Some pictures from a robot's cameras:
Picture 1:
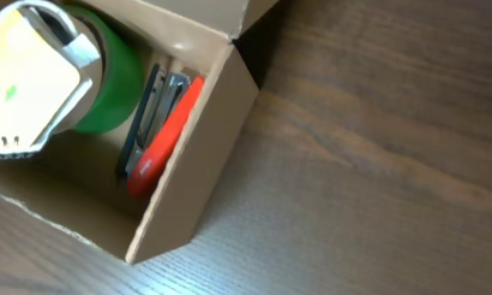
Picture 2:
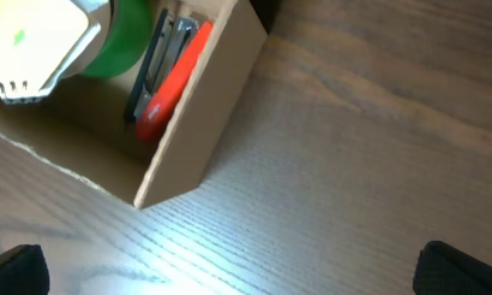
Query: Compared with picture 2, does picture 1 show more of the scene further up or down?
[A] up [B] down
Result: A
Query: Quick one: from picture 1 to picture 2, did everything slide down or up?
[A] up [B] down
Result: A
